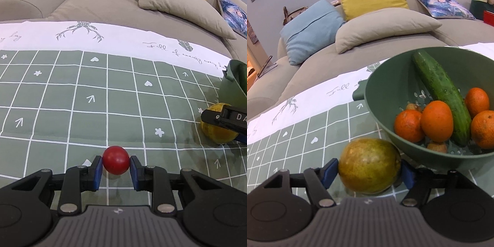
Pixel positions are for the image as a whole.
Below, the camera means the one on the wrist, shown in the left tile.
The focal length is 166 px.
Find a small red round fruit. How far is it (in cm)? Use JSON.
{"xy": [116, 160], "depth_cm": 14.7}
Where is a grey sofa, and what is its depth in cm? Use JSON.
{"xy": [95, 1], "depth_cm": 51.1}
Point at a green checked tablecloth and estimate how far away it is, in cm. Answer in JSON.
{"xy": [51, 114], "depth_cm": 21.2}
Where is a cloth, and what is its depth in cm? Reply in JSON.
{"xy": [73, 36], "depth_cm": 33.6}
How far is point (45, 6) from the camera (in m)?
0.439
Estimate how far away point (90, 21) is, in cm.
40.9
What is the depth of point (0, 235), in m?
0.036
